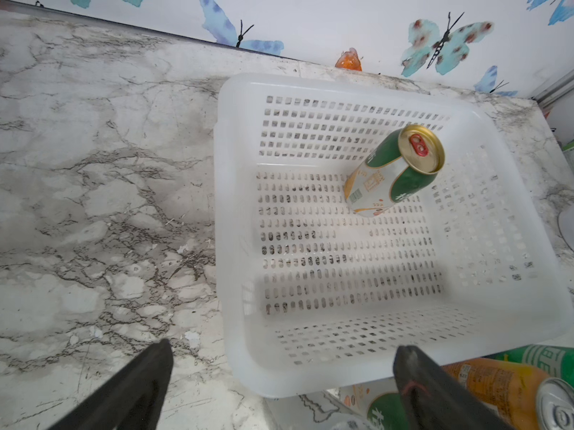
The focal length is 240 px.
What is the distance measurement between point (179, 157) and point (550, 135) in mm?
744

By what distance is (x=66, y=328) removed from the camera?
0.219 meters

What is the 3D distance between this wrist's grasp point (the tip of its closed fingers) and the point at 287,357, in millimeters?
102

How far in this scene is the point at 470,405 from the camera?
2.51 inches

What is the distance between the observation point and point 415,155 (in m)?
0.240

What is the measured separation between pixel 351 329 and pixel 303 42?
0.415 meters

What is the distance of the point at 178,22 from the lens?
36.9 cm

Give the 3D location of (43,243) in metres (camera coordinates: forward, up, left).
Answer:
(0.236, -0.027, 0.244)

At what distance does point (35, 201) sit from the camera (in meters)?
0.247

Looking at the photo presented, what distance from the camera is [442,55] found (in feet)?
1.479

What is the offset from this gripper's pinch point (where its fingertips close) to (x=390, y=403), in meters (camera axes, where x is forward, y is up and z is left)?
(0.097, -0.089, -0.084)

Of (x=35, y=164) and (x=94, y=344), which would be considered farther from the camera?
(x=35, y=164)

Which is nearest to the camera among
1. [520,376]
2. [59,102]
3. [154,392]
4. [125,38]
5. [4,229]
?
[154,392]

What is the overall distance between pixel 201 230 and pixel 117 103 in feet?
0.632

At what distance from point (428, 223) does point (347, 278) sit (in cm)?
16.0

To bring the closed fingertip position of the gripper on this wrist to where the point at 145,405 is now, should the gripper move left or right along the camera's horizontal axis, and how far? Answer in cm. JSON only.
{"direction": "left", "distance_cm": 4.7}

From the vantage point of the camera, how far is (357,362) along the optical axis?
0.177 metres

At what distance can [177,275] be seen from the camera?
0.257m

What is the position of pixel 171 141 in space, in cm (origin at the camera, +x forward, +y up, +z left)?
(30.8, 8.8, 14.8)

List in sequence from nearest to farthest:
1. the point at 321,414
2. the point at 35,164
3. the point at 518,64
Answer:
the point at 321,414
the point at 35,164
the point at 518,64

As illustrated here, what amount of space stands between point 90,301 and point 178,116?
227 mm

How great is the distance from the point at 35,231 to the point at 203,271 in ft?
0.556

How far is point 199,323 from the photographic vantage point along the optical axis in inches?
9.76

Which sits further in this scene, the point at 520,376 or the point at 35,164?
the point at 35,164

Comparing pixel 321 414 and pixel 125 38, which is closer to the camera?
pixel 321 414

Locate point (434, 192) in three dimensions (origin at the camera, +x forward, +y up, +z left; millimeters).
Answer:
(357, 30, -216)

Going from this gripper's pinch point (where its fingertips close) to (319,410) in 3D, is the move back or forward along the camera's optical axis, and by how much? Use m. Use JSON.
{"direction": "forward", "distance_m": 0.060}
